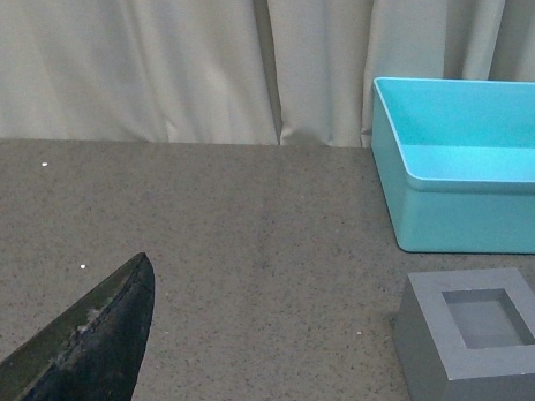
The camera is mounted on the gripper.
[INFO] forward gap from fingertips along the gripper's pointing direction to the box located at x=485, y=369: 11 centimetres
[INFO] the box located at x=485, y=369 lateral offset from jaws: 11 centimetres right
[INFO] the box located at x=485, y=369 height off gripper centerline, wrist view: 18 centimetres down
